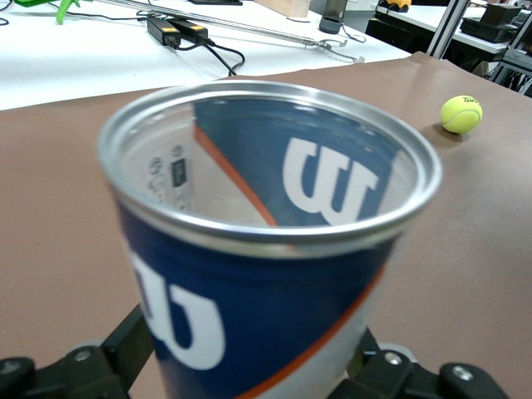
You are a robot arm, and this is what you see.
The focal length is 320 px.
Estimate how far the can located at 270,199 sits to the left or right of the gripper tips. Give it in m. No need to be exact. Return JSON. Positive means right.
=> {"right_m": 0.01}
